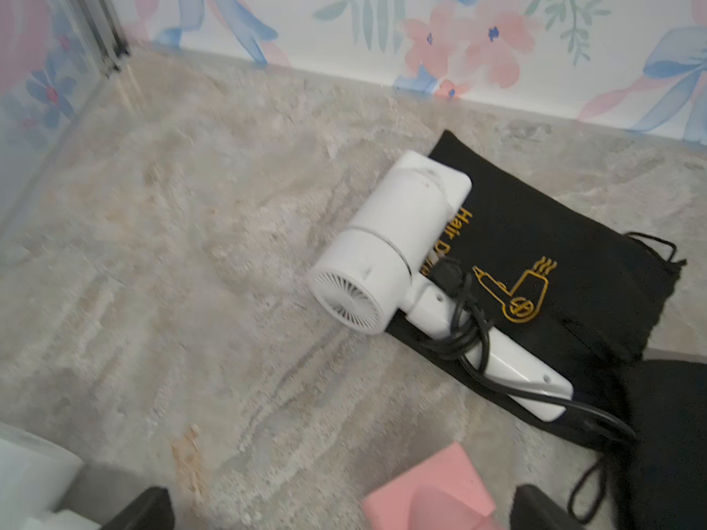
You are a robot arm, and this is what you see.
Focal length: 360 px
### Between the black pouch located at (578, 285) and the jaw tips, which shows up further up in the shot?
The black pouch located at (578, 285).

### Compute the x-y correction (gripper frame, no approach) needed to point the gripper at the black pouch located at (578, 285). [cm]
Right 20.3 centimeters and down 4.6 centimeters.

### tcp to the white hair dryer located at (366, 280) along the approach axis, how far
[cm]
Approximately 15.2 centimeters.

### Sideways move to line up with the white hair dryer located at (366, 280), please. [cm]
Right 1.5 centimeters.

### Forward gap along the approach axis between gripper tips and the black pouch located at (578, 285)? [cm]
Approximately 21.9 centimeters.

